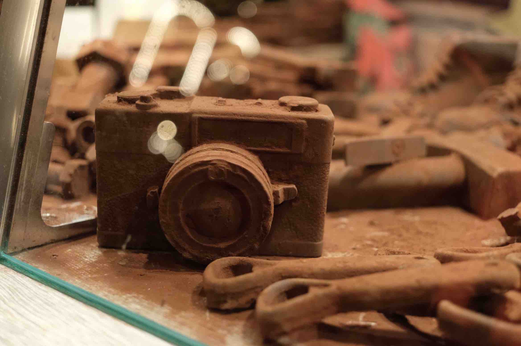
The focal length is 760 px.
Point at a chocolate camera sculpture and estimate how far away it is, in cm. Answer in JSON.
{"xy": [214, 174], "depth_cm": 34.9}
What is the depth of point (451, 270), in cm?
30.4
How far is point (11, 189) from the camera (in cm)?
37.6
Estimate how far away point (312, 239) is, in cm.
38.3
